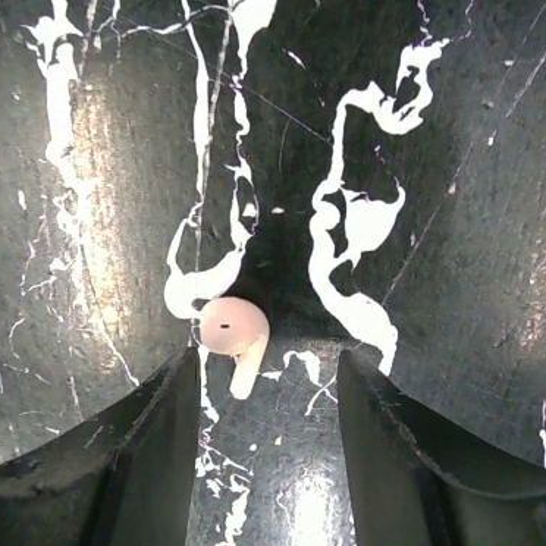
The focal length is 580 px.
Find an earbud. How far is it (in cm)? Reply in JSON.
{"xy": [234, 325], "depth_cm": 15.2}
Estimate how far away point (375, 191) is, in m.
0.14
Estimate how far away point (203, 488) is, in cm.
18.3
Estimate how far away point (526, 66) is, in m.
0.13
